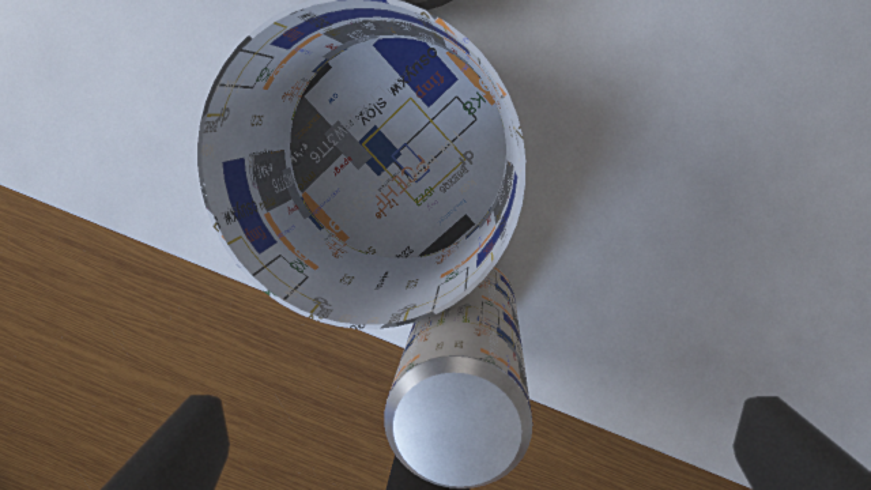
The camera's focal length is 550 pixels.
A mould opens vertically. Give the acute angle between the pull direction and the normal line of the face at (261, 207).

around 89°

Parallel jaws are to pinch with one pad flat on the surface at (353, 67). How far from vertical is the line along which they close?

around 0°

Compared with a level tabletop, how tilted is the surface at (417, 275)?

around 88°

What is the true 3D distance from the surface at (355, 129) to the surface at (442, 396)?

around 0.162 m

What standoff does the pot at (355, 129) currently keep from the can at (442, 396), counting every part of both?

around 0.005 m

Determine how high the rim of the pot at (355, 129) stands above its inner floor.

around 0.091 m

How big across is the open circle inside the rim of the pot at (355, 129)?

around 0.122 m

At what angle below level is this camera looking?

around 75°

